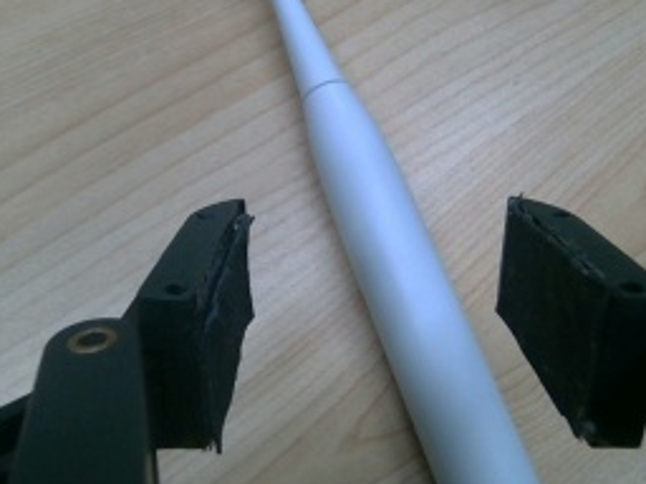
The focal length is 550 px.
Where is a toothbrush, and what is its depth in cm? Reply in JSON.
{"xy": [460, 417], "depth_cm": 14.0}
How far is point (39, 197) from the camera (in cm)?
17.3
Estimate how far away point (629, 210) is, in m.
0.183
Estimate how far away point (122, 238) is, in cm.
17.1
